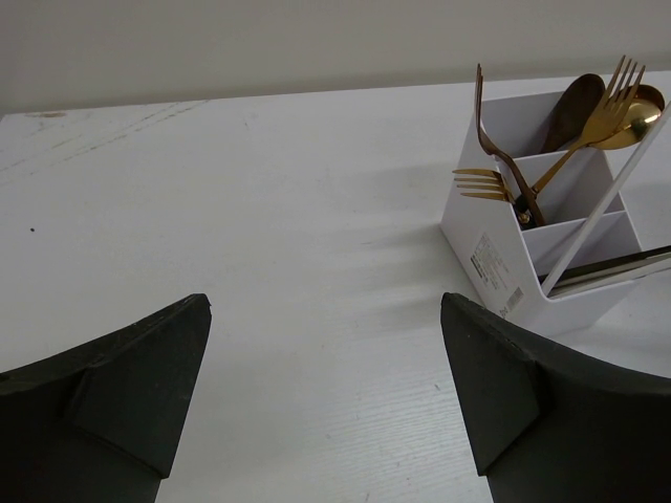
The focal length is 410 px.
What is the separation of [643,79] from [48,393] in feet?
2.647

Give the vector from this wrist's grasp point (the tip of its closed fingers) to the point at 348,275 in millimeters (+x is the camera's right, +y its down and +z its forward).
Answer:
(15, 0, 222)

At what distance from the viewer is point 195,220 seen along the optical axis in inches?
15.90

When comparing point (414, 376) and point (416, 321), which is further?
point (416, 321)

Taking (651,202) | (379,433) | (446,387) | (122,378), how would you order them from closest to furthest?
(122,378) → (379,433) → (446,387) → (651,202)

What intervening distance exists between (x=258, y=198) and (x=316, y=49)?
234 millimetres

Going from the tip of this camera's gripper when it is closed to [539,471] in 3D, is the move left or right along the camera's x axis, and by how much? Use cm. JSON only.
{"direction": "right", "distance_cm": 4.4}

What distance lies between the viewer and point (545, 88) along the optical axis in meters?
0.587

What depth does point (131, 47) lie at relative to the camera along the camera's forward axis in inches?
18.63

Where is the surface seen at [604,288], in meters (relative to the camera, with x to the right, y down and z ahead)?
(0.187, 0.022, 0.285)

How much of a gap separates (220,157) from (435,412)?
1.132 ft

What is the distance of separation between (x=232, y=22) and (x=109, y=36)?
13.8cm

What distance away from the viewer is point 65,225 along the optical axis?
393 millimetres

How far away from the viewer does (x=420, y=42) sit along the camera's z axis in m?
0.547

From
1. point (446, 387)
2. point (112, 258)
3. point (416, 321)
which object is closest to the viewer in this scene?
point (446, 387)

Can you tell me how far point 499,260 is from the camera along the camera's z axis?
317 millimetres

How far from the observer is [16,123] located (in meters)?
0.486

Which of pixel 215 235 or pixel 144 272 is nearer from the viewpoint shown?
pixel 144 272

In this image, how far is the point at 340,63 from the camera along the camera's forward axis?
0.546 metres

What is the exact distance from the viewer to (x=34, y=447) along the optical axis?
2.53 inches

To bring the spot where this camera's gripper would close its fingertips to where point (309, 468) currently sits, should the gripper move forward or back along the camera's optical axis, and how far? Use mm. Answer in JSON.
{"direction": "forward", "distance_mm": 124}

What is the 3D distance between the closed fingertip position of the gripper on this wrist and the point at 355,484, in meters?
0.180

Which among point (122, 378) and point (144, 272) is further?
point (144, 272)

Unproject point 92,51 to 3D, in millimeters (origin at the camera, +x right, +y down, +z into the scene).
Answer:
(-283, -237, 467)

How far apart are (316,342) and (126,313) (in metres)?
0.160

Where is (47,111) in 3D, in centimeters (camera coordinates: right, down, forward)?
(-35.9, -18.0, 50.1)

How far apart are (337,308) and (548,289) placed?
0.550 feet
